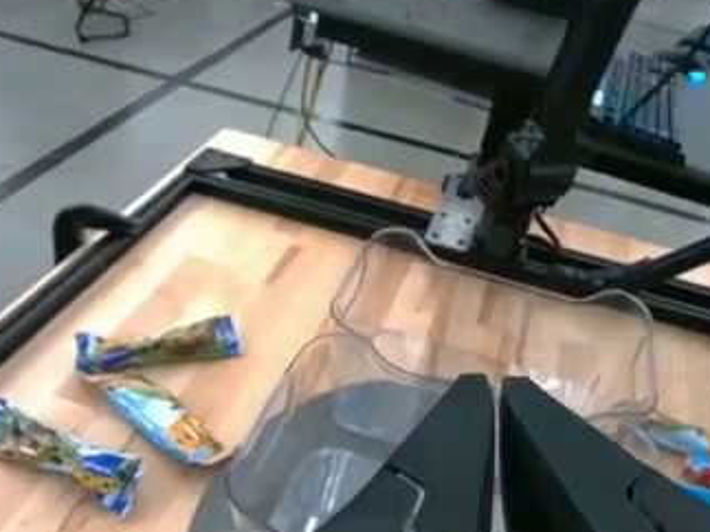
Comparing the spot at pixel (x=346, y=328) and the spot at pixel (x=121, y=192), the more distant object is the spot at pixel (x=121, y=192).
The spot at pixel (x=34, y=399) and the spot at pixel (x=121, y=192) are 198.2 centimeters apart.
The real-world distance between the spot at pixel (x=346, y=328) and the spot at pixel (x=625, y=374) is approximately 28.1 centimeters.
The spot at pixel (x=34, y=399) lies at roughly 57.3 centimeters from the camera.
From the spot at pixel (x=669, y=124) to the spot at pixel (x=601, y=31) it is 50.7 centimeters.
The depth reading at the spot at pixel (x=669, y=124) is 104.5 centimeters.
